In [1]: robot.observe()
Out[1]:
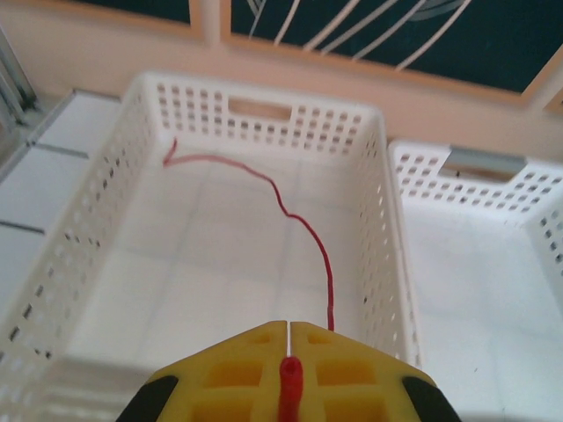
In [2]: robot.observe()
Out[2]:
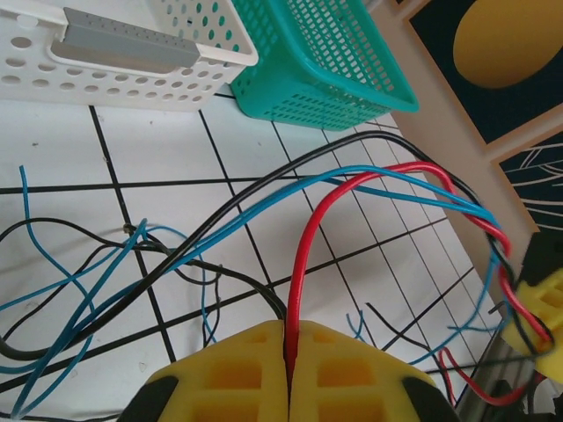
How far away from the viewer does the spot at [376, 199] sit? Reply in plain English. The estimated depth of the spot at [376, 199] from the camera is 49.0 cm.
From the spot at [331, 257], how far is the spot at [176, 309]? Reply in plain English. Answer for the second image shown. The spot at [176, 309] lies at a distance from the spot at [331, 257] of about 18.2 cm.
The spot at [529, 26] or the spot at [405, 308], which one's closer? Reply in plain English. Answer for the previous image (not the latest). Between the spot at [405, 308] and the spot at [529, 26], the one closer to the camera is the spot at [405, 308].
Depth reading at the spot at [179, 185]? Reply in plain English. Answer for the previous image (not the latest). The spot at [179, 185] has a depth from the camera of 37.2 cm.
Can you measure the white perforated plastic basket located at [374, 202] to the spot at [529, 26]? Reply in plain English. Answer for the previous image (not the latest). The segment joining the white perforated plastic basket located at [374, 202] and the spot at [529, 26] has a length of 20.6 cm.
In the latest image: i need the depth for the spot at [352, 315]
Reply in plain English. The distance between the camera and the spot at [352, 315] comes out to 34.2 cm.
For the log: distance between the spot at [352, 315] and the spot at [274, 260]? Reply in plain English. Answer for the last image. A straight line from the spot at [352, 315] to the spot at [274, 260] would be 10.3 cm long.
